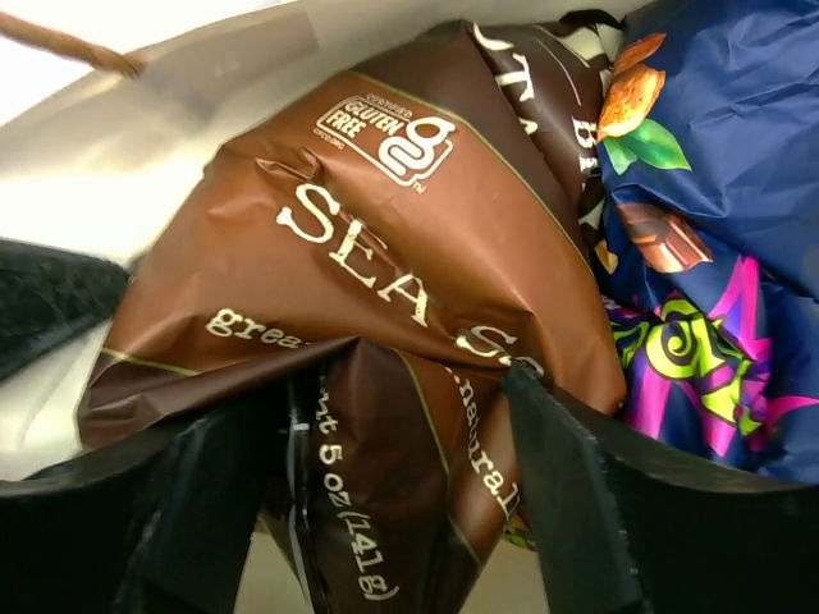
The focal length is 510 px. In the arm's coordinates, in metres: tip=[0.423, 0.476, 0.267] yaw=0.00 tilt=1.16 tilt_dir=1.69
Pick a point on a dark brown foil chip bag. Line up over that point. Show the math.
Dark brown foil chip bag: pixel (385, 244)
Going straight down, the gripper lands at: (394, 376)
Offset right in the picture: about 0.007 m
Offset up in the picture: about 0.028 m
Picture right, in the arm's axes = (cos(yaw), sin(yaw)) = (cos(0.00), sin(0.00)) = (1.000, 0.000)
Picture up, in the arm's axes = (-sin(yaw), cos(yaw)) = (0.000, 1.000)
Move = offset right * picture right + offset up * picture up = 0.007 * (1.000, 0.000) + 0.028 * (0.000, 1.000) = (0.007, 0.028) m
Goal = tip + move = (0.423, 0.476) + (0.007, 0.028) = (0.430, 0.504) m
Length of the move = sqrt(0.007^2 + 0.028^2) = 0.029 m
Lined up already (within 0.02 m)? 0.029 >= 0.02, so no
